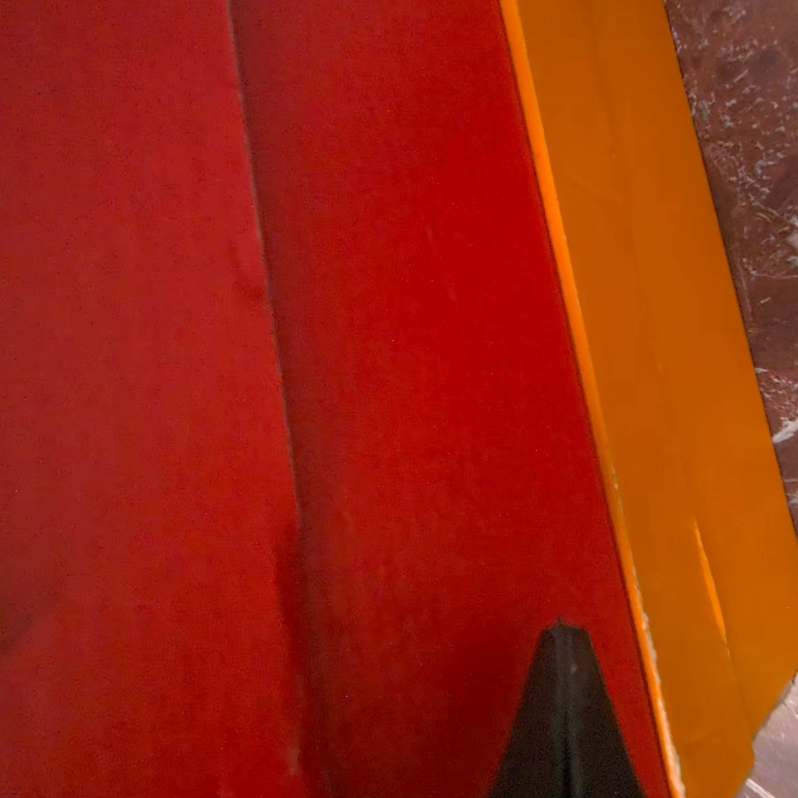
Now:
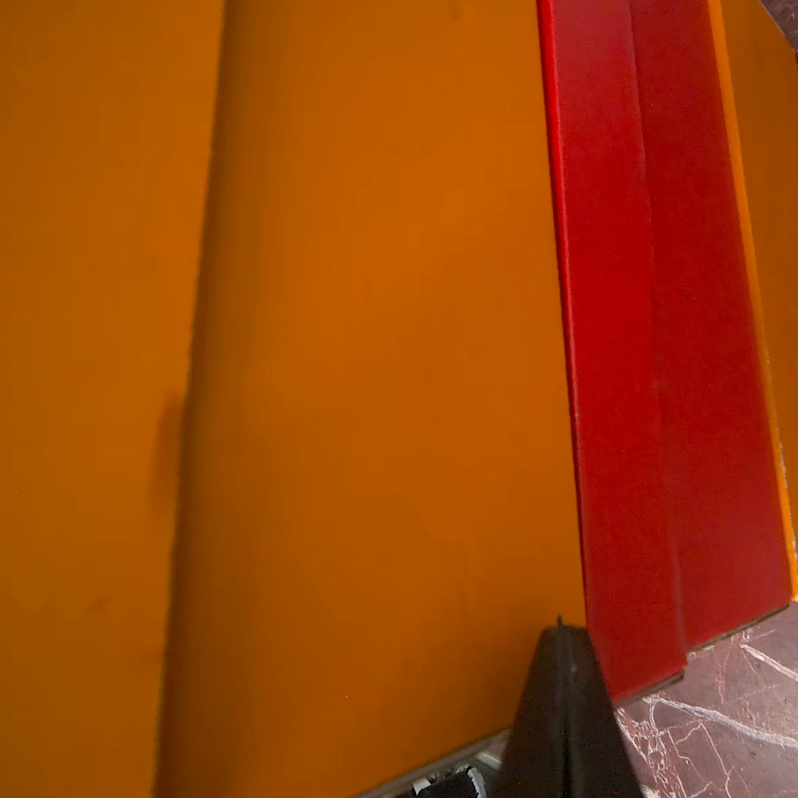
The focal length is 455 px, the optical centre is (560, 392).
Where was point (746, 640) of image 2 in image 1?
hidden
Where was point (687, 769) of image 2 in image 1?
out of view
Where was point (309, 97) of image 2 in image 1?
out of view
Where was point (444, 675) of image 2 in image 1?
out of view
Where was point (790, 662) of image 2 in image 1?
hidden
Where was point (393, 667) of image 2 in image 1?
out of view
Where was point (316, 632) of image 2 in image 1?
out of view
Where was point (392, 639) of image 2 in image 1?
out of view
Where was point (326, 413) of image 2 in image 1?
out of view
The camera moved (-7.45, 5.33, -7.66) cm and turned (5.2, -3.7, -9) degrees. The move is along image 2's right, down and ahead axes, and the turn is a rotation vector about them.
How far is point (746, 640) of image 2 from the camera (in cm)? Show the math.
In image 1: hidden, so can't triangulate
Estimated depth ≈ 31.9 cm
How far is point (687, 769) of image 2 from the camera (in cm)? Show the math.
In image 1: out of view, so can't triangulate
Estimated depth ≈ 34.3 cm
